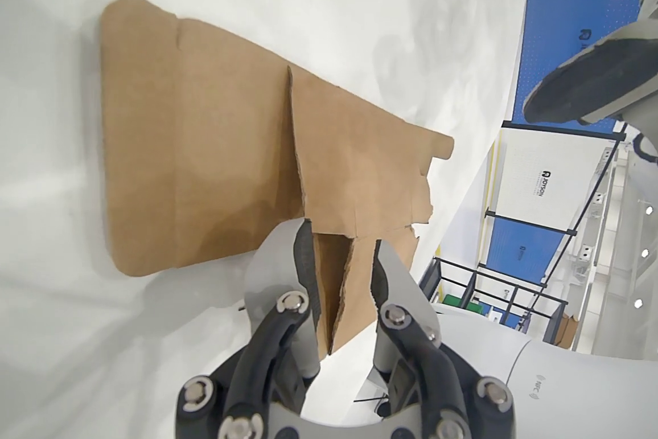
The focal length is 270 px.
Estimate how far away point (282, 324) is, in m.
0.080
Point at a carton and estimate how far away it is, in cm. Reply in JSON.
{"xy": [198, 172], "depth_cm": 9.4}
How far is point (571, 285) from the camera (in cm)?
451.9
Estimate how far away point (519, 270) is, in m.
3.967
